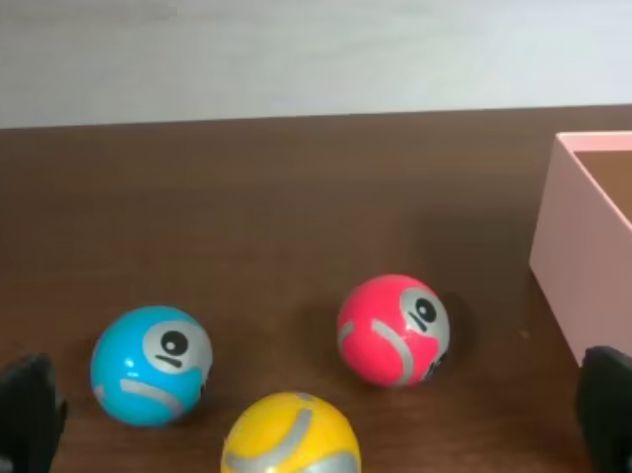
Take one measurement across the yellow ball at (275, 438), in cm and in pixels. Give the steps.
Physical size ≈ 5.3 cm
Endpoints: (226, 438), (355, 438)
Size in the image = 355 − 226 = 129 px
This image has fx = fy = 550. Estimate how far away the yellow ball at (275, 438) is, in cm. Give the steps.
Depth = focal length × physical size / size in the image = 550 × 5.3 / 129 = 22.6 cm
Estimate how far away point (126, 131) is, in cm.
60.7
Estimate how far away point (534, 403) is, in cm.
28.8
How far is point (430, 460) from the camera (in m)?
0.26
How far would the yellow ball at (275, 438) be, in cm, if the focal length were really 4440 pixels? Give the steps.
Depth = focal length × physical size / size in the image = 4440 × 5.3 / 129 = 182.4 cm
